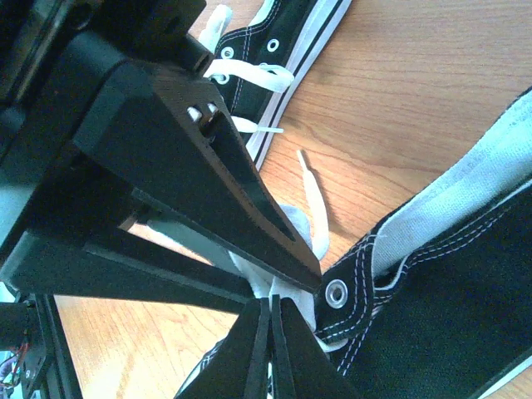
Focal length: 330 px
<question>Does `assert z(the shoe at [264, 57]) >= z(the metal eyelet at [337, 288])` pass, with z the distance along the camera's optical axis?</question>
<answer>yes</answer>
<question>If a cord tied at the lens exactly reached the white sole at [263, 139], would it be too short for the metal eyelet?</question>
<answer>no</answer>
